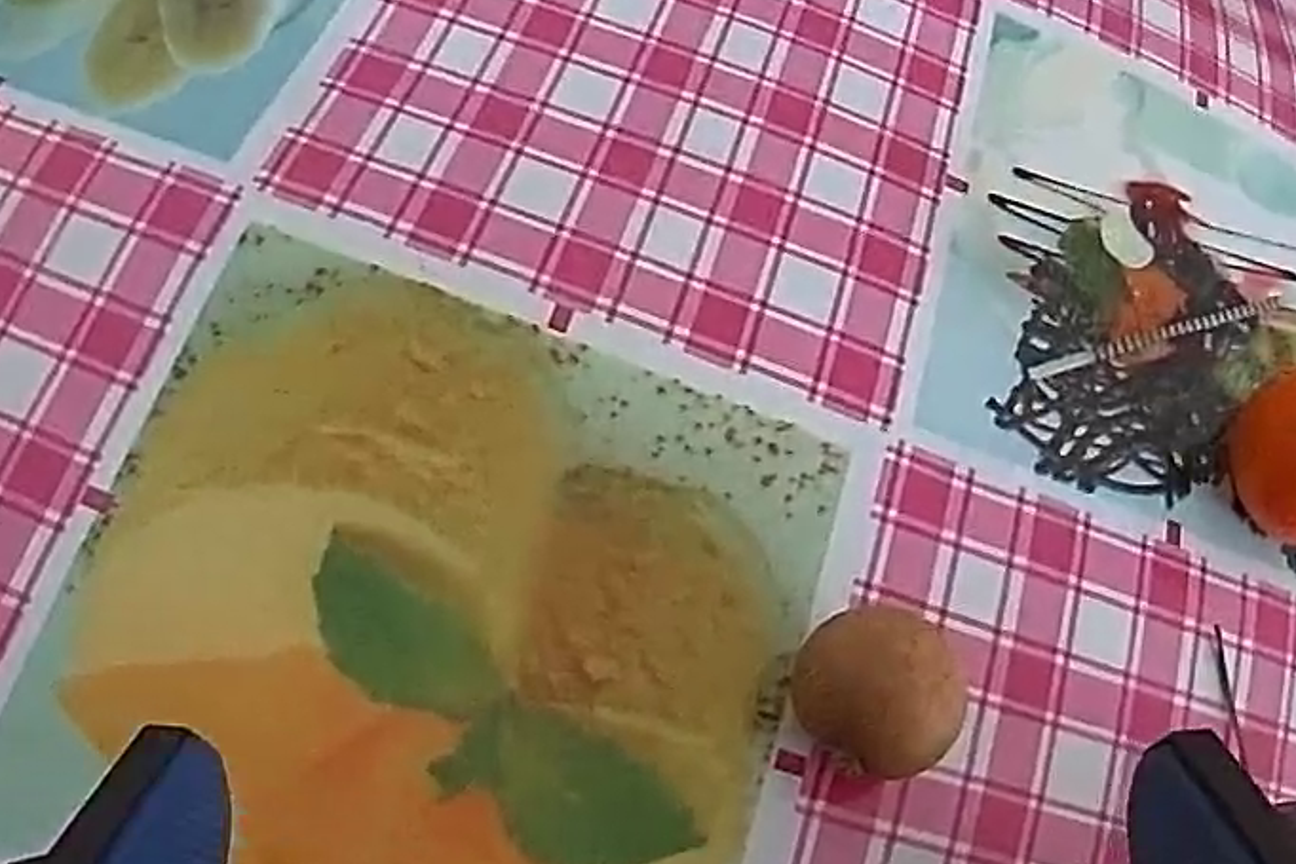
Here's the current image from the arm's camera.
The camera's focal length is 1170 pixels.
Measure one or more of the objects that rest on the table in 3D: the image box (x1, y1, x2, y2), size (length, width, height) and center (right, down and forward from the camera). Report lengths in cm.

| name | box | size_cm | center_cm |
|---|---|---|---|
| brown round fruit | [791, 606, 967, 779] | [2.3, 2.3, 2.4] | [3.3, 4.1, 17.2] |

